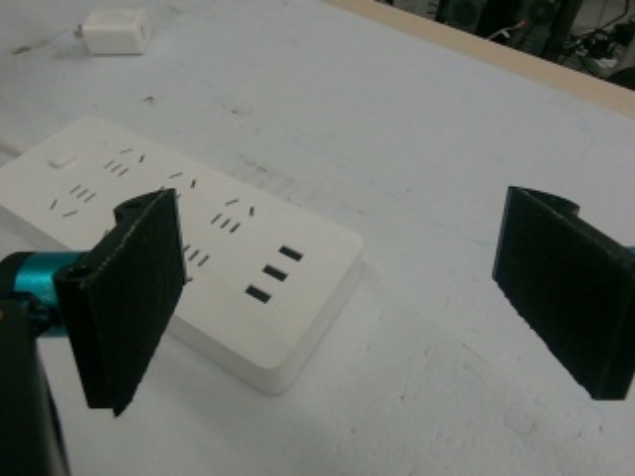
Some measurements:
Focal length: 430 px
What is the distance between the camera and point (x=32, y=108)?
0.345 meters
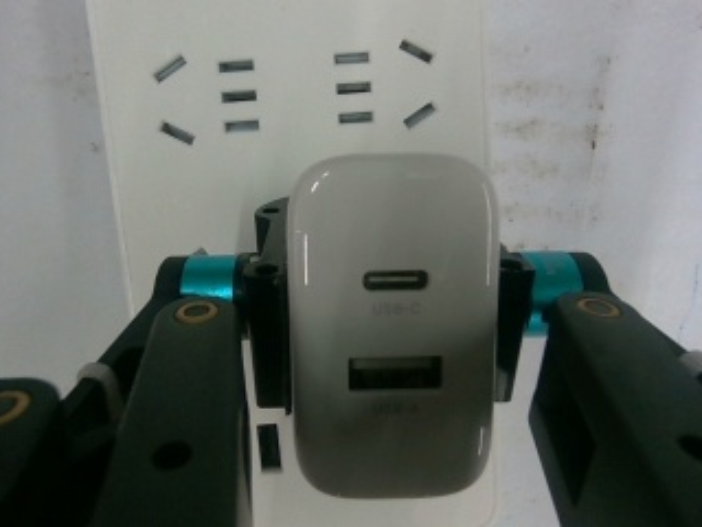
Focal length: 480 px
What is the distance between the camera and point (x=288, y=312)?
0.082 meters
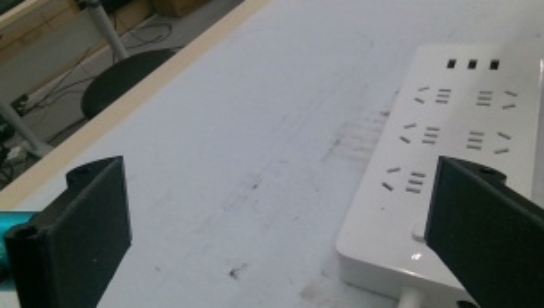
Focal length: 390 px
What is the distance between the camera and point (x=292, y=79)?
0.405 meters
